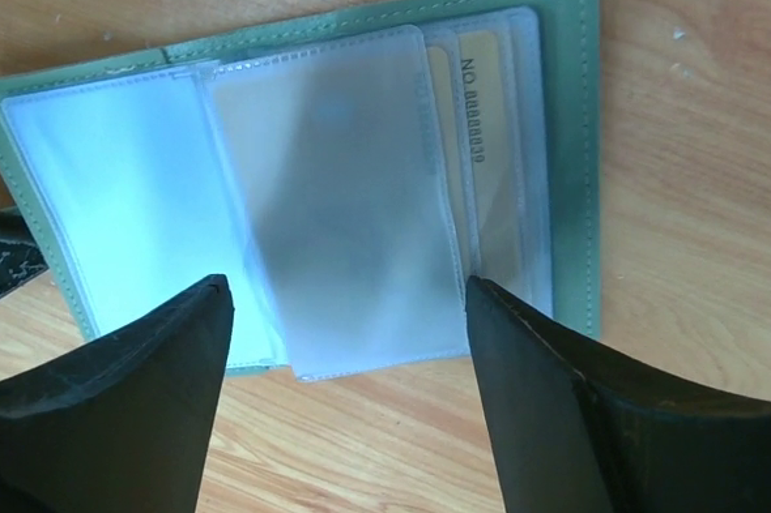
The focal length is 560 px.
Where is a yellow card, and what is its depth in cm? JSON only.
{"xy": [438, 56], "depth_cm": 12.7}
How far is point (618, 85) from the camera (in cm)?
13.1
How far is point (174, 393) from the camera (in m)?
0.100
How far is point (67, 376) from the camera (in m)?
0.082
